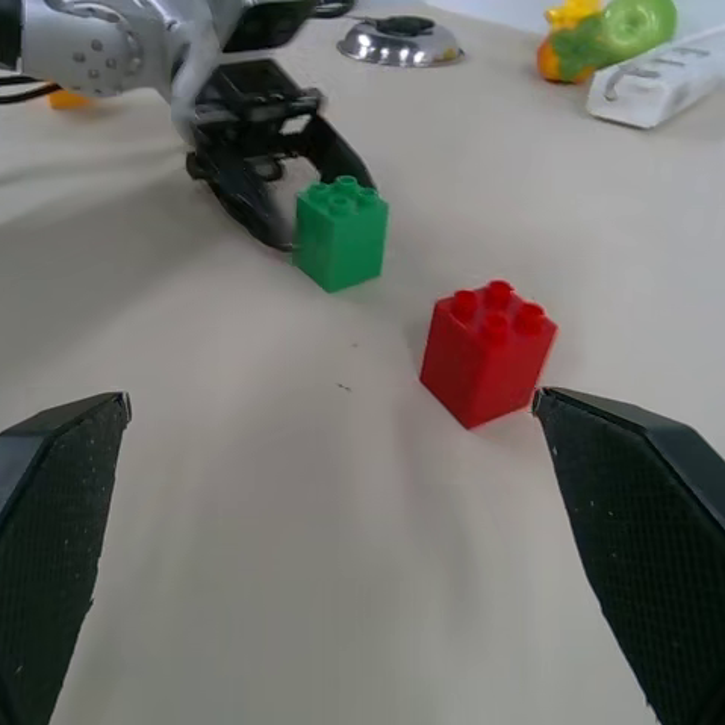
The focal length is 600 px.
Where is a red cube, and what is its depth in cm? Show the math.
Position in the image: (486, 350)
Edge pixels: (457, 419), (509, 284)
Span in the image = √((509 − 457)² + (419 − 284)²) = 145 px
Actual span ≈ 5.4 cm
Depth = focal length × actual span / span in the image = 600 × 5.4 / 145 = 22.3 cm
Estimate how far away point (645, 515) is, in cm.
7.2
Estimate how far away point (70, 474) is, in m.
0.078
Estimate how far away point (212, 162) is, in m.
0.321
